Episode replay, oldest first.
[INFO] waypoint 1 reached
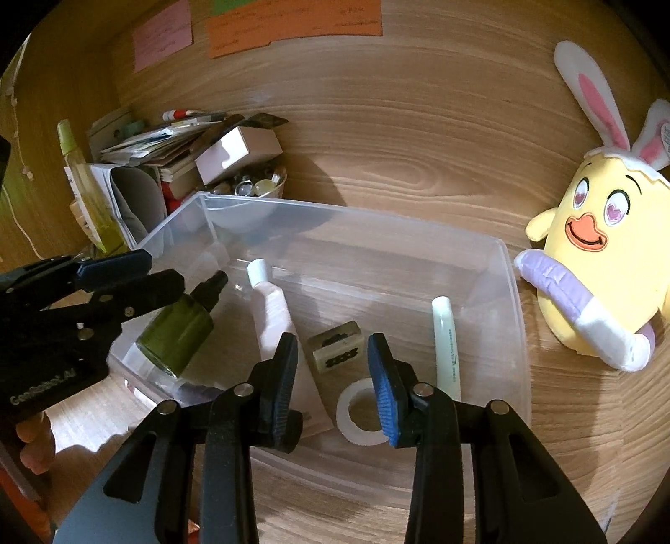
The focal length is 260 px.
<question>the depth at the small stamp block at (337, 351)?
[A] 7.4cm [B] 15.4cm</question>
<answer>B</answer>
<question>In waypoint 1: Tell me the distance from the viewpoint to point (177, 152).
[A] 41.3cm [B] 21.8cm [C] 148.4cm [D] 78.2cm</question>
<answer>B</answer>
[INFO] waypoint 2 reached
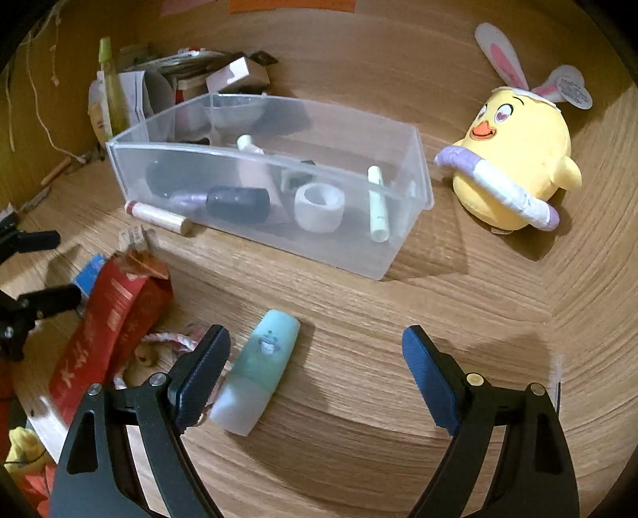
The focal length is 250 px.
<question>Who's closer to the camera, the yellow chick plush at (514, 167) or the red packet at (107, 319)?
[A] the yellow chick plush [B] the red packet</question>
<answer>B</answer>
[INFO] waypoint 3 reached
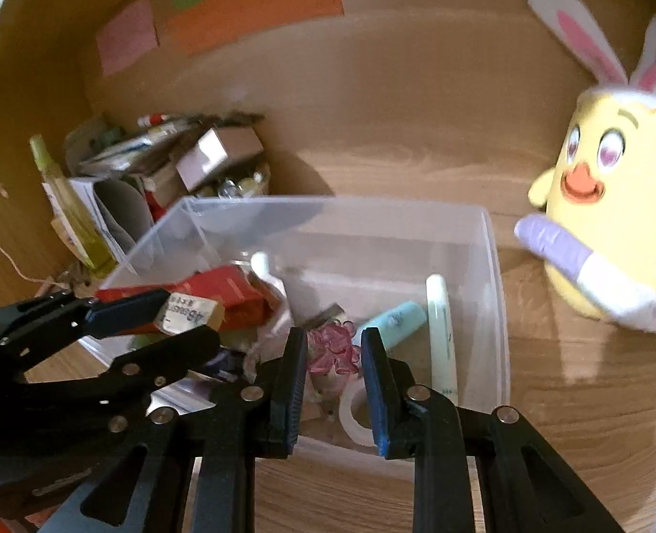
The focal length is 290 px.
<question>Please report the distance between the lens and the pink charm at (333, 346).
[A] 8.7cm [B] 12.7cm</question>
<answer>B</answer>
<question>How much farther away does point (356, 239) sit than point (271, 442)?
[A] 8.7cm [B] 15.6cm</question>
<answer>B</answer>
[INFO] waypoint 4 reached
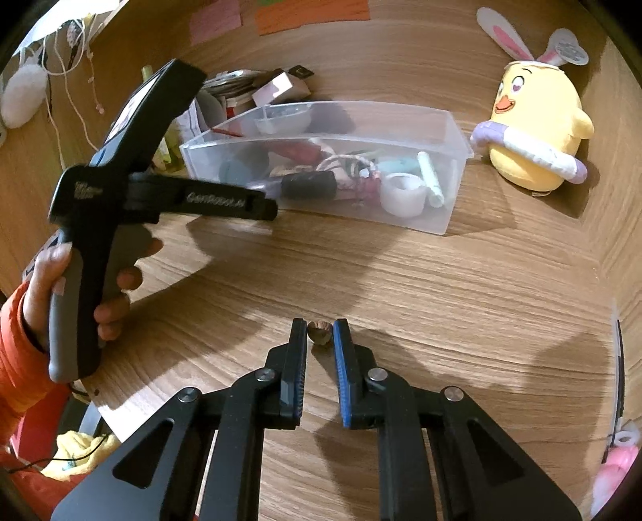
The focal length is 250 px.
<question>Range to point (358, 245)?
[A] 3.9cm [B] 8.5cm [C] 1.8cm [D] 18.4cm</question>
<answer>D</answer>
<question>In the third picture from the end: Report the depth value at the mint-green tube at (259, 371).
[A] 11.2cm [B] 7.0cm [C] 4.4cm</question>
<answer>A</answer>
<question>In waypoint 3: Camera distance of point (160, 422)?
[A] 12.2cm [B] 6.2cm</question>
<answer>B</answer>
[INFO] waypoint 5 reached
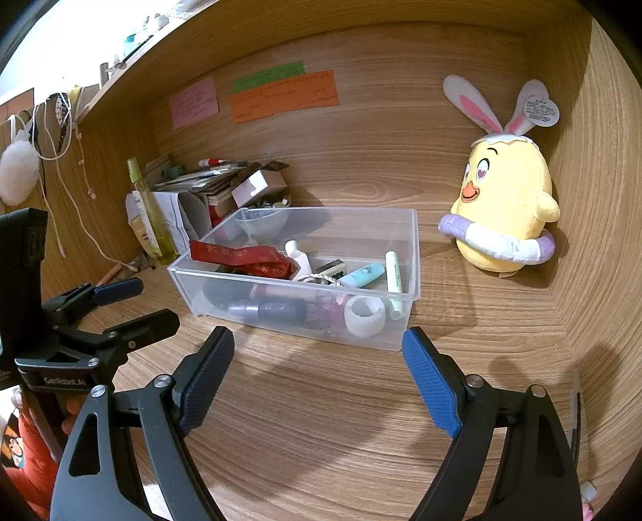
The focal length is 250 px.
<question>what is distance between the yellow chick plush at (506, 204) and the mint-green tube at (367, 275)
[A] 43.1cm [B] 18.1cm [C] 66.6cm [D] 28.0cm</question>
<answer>B</answer>
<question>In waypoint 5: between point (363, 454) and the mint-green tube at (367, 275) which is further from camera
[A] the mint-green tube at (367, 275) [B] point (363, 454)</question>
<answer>A</answer>
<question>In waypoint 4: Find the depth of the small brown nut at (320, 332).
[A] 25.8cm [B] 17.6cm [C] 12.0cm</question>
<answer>C</answer>
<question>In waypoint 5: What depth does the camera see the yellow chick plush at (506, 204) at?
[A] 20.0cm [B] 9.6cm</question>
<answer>A</answer>
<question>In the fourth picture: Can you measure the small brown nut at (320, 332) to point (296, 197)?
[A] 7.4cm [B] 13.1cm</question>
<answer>B</answer>
